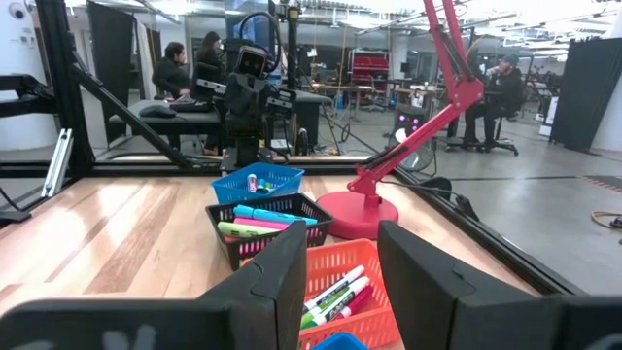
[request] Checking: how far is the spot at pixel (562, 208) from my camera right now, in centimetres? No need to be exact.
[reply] 278
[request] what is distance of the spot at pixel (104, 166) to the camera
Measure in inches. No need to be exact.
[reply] 28
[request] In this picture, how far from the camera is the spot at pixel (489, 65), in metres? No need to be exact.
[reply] 4.56
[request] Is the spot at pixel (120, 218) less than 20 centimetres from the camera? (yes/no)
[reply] No.
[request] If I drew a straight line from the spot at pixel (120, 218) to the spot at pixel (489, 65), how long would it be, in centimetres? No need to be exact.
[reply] 525
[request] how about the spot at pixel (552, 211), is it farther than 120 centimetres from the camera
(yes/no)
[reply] Yes.
